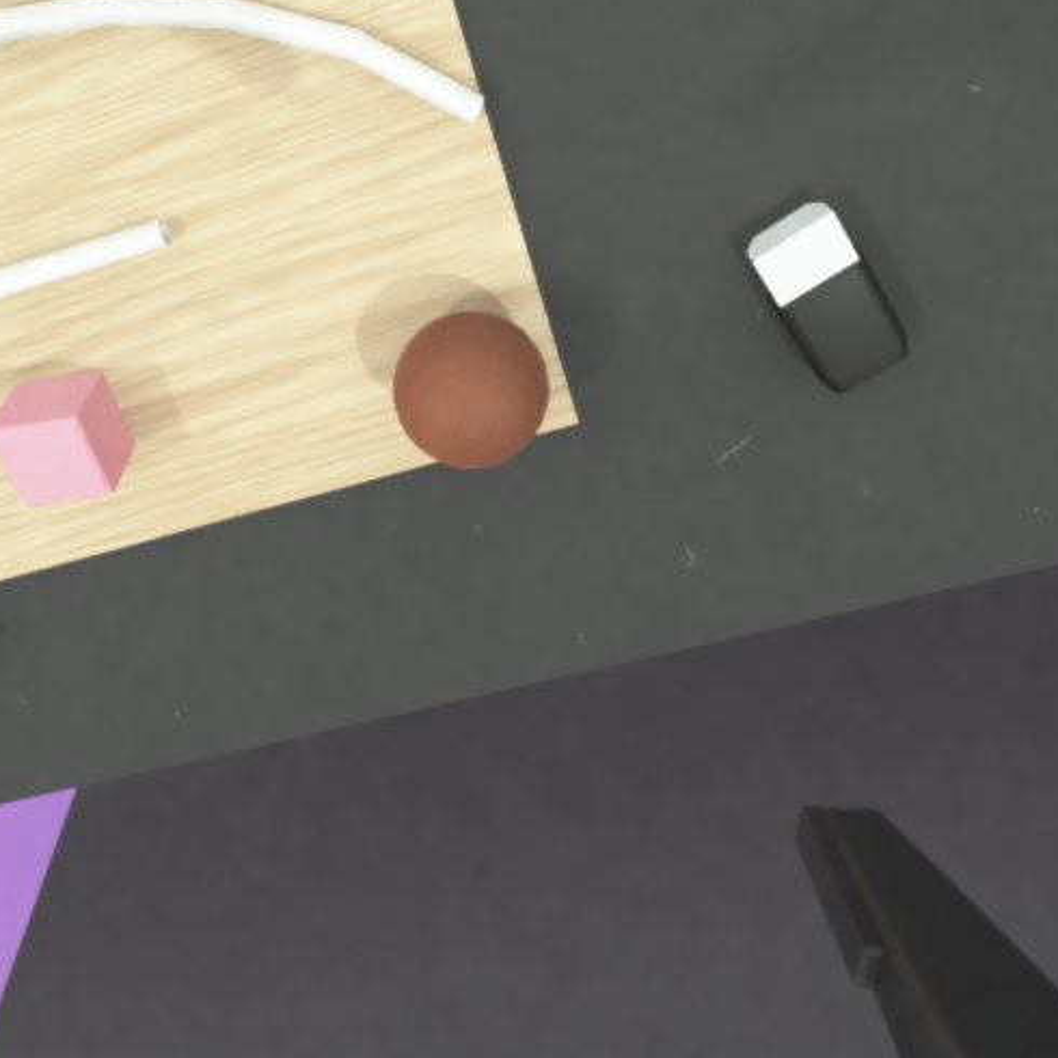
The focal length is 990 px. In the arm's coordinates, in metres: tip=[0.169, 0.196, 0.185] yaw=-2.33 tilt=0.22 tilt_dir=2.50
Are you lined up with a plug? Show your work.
Plug: pixel (828, 299)
Going straight down, the gripper lands at: (414, 210)
Offset right in the picture: about 0.110 m
Offset up in the picture: about -0.020 m
Picture right, in the arm's axes = (cos(yaw), sin(yaw)) = (cos(-2.33), sin(-2.33)) = (-0.688, -0.725)
Picture up, in the arm's axes = (-sin(yaw), cos(yaw)) = (0.725, -0.688)
Move = offset right * picture right + offset up * picture up = 0.110 * (-0.688, -0.725) + (-0.020) * (0.725, -0.688) = (-0.090, -0.066) m
New position = tip + move = (0.169, 0.196) + (-0.090, -0.066) = (0.079, 0.130) m
Distance to move = sqrt((-0.090)^2 + (-0.066)^2) = 0.112 m
Lined up (within 0.02 m)? 0.112 >= 0.02, so no
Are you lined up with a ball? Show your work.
Ball: pixel (471, 389)
Going straight down, the gripper lands at: (414, 210)
Offset right in the picture: about 0.015 m
Offset up in the picture: about -0.032 m
Picture right, in the arm's axes = (cos(yaw), sin(yaw)) = (cos(-2.33), sin(-2.33)) = (-0.688, -0.725)
Picture up, in the arm's axes = (-sin(yaw), cos(yaw)) = (0.725, -0.688)
Move = offset right * picture right + offset up * picture up = 0.015 * (-0.688, -0.725) + (-0.032) * (0.725, -0.688) = (-0.034, 0.011) m
New position = tip + move = (0.169, 0.196) + (-0.034, 0.011) = (0.135, 0.207) m
Distance to move = sqrt((-0.034)^2 + 0.011^2) = 0.036 m
Lined up (within 0.02 m)? 0.036 >= 0.02, so no
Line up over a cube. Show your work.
Cube: pixel (61, 439)
Going straight down, the gripper lands at: (414, 210)
Offset right in the picture: about -0.098 m
Offset up in the picture: about -0.055 m
Picture right, in the arm's axes = (cos(yaw), sin(yaw)) = (cos(-2.33), sin(-2.33)) = (-0.688, -0.725)
Picture up, in the arm's axes = (-sin(yaw), cos(yaw)) = (0.725, -0.688)
Move = offset right * picture right + offset up * picture up = -0.098 * (-0.688, -0.725) + (-0.055) * (0.725, -0.688) = (0.028, 0.109) m
New position = tip + move = (0.169, 0.196) + (0.028, 0.109) = (0.197, 0.305) m
Distance to move = sqrt(0.028^2 + 0.109^2) = 0.113 m
Lined up to begin with (within 0.02 m)? 0.113 >= 0.02, so no
